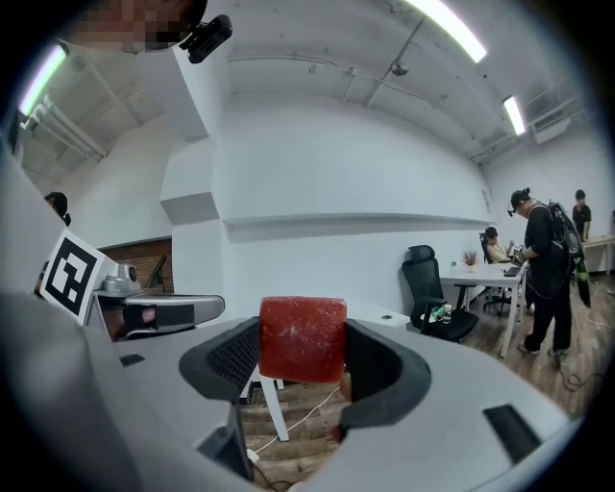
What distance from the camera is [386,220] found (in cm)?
142.1

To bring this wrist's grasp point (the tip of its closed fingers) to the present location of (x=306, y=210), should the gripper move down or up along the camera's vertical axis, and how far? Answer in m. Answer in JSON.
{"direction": "up", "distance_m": 0.320}

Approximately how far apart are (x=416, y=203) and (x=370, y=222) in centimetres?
62.4

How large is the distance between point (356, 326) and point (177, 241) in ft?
4.016

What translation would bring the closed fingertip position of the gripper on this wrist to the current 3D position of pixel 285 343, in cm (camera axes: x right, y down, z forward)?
(-0.8, 1.3, -2.0)

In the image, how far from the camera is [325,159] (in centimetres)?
118.8

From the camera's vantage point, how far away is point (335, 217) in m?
1.265

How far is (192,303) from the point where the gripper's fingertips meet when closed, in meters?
0.116

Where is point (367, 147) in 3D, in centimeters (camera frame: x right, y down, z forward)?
(64.3, -106.3, 132.4)

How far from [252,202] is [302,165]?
0.521m

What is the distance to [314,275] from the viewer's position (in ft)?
3.892

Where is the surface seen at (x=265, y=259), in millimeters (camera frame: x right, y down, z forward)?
(-334, 110, 1124)

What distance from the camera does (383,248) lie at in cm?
136.3

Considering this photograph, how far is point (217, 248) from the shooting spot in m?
0.892

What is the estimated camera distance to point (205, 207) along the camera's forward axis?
0.843m

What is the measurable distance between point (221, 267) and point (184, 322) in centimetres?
88.8

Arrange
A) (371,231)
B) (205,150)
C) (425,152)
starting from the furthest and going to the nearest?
(425,152) > (371,231) > (205,150)

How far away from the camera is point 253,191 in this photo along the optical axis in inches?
40.16

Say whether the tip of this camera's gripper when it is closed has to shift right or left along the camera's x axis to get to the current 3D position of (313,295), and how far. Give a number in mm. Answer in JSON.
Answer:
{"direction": "right", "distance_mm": 56}

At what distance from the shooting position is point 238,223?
1.068m

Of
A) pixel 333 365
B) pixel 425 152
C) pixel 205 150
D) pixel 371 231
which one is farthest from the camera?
pixel 425 152

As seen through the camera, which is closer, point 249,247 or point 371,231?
point 249,247

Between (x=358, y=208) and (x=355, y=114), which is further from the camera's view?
(x=355, y=114)

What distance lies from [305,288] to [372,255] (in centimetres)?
71.2

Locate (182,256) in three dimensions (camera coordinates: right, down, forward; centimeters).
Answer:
(-87.8, 6.9, 82.8)

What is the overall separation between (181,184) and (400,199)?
187.6cm

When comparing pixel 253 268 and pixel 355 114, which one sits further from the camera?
pixel 355 114
